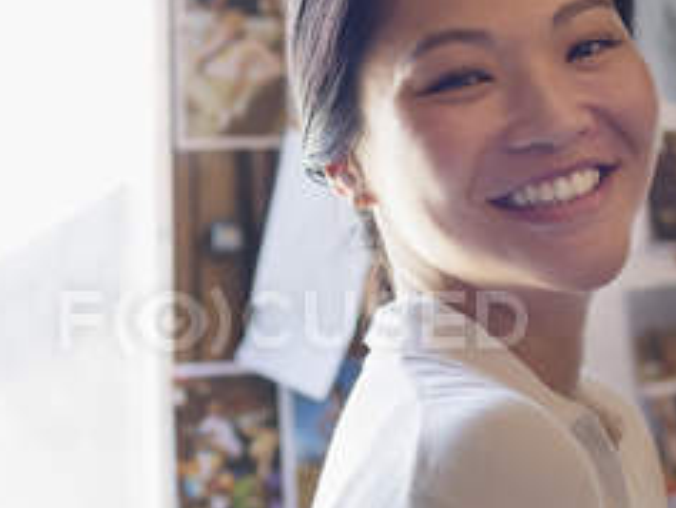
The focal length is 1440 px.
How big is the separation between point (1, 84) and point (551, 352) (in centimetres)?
90

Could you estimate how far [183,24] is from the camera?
5.10ft

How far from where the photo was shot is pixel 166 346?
1567mm

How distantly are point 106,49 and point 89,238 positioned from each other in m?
0.22

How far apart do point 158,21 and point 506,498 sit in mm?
1060

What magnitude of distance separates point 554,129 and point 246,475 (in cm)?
84

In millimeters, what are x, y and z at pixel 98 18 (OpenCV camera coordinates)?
(-273, -268, 1615)

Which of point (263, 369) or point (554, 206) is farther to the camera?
point (263, 369)

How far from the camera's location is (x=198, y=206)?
157 centimetres

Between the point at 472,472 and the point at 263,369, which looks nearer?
the point at 472,472

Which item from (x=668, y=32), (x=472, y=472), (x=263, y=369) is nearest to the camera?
(x=472, y=472)

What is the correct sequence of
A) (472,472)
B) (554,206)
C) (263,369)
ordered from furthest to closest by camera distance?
(263,369)
(554,206)
(472,472)

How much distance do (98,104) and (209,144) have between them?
15 centimetres

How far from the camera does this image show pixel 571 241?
2.60ft

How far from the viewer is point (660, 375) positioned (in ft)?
5.84

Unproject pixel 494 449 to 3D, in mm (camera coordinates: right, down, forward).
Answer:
(71, 89, 666)

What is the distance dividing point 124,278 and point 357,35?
852 mm

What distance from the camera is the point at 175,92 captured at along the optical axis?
1560mm

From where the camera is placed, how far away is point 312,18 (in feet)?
2.75

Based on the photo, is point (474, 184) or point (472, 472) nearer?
point (472, 472)

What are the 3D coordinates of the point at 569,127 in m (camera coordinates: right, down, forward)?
(0.13, -0.07, 0.79)

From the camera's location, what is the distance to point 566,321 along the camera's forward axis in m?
0.85

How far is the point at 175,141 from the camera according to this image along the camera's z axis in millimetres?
1554
